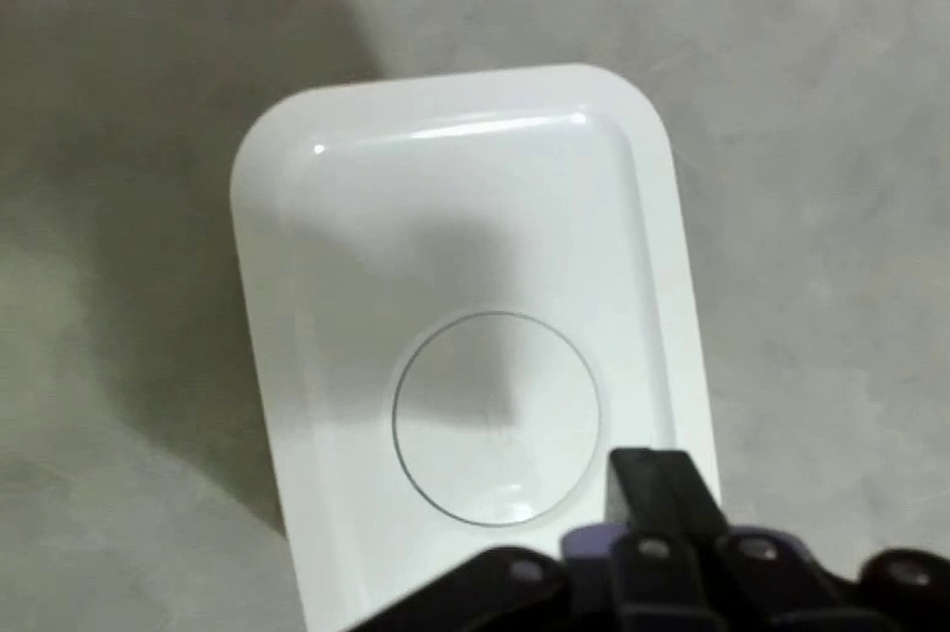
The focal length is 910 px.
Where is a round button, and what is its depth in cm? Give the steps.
Position in the image: (495, 416)
Edges: (479, 313), (514, 525)
Size in the image = √((514 − 479)² + (525 − 313)²) = 215 px
True size ≈ 5.0 cm
Depth = focal length × true size / size in the image = 910 × 5.0 / 215 = 21.2 cm
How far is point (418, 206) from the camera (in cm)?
20.4
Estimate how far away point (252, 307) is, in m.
0.197
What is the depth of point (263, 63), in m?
0.348
